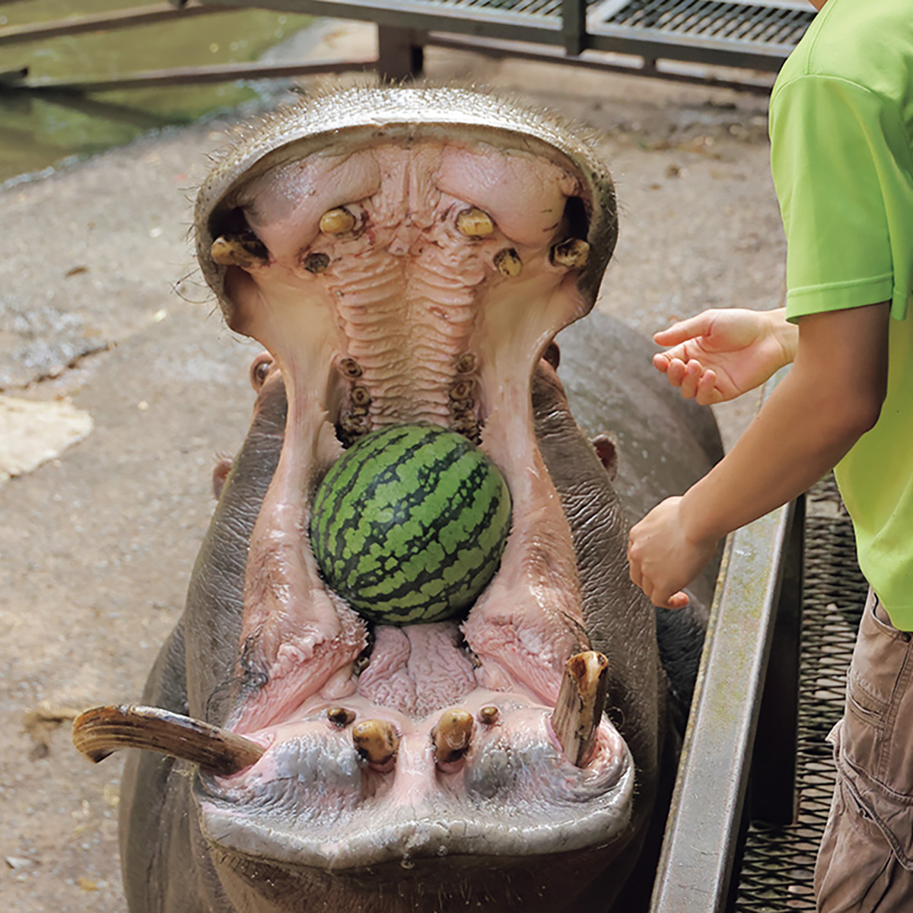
direct distance the spot at column 217, row 742–the striped green watermelon at pixel column 411, row 523: 0.41 metres
farther one between the spot at column 217, row 742 and the spot at column 419, row 621: The spot at column 419, row 621
the striped green watermelon at pixel column 411, row 523 camera depth: 2.19 metres
the spot at column 536, row 500 vs the spot at column 867, row 361 closest: The spot at column 867, row 361
the spot at column 867, row 361 to the spot at column 536, row 500 straight line: 0.50 metres
